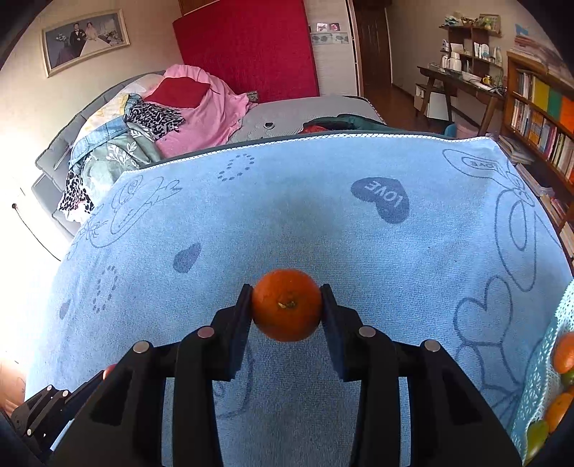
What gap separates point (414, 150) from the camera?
273 mm

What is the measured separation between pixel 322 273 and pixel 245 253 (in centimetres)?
7.5

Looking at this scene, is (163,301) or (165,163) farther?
(165,163)

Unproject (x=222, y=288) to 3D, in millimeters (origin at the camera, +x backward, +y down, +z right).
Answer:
(-185, 46, -54)

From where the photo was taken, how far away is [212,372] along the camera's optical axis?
6.2cm

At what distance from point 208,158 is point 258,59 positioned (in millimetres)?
2724

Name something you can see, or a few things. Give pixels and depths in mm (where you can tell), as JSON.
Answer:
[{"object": "light blue mesh container", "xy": [538, 388]}, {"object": "orange mandarin", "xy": [286, 305], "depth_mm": 100}, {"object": "tomato", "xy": [108, 371]}]

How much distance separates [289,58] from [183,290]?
9.631ft

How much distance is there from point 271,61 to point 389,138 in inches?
107.55

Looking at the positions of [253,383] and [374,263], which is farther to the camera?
[374,263]

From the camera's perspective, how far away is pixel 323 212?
22.4 centimetres

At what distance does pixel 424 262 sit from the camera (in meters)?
0.16

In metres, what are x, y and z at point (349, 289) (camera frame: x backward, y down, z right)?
(-0.165, 0.042, 0.051)

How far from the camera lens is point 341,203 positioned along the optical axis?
226 millimetres

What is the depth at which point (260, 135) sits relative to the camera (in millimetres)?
1267

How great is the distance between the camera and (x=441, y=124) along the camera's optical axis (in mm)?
1933

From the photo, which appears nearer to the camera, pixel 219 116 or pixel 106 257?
pixel 106 257

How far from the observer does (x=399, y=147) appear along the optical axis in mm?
286
